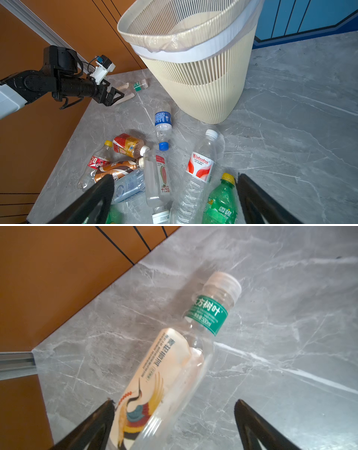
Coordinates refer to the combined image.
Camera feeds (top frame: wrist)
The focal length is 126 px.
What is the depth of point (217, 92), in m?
0.257
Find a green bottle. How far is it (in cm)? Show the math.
Location: (220, 201)
Opposite edges: (208, 197), (235, 202)
Size in the image = sqrt((235 - 208)**2 + (202 - 197)**2) = 27 px
Real size ~ 5.6 cm
Depth = focal length * real size / size in the image = 126 * 5.6 / 27 = 26.1 cm
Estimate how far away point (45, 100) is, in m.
0.607
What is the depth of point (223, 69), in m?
0.212
